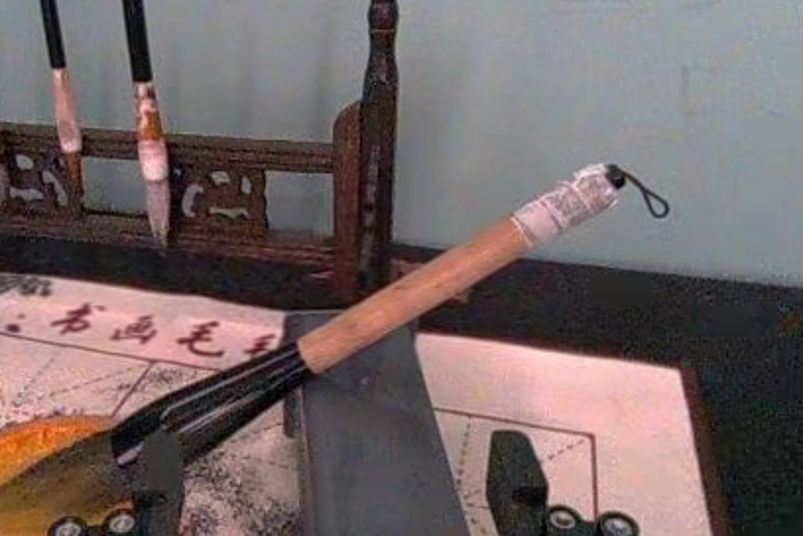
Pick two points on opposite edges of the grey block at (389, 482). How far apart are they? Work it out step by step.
Real span: about 4.5 cm
Edge pixels: (301, 508), (449, 466)
Span in pixels = sqrt((449 - 301)^2 + (508 - 466)^2) = 154 px
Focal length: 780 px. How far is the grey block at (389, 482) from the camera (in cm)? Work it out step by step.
Distance from the camera = focal length * real span / span in pixels = 780 * 4.5 / 154 = 22.8 cm
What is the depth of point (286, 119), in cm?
46.5
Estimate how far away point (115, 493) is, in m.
0.270
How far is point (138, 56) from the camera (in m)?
0.321
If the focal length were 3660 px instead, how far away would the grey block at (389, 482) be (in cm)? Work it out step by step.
Distance from the camera = focal length * real span / span in pixels = 3660 * 4.5 / 154 = 106.9 cm
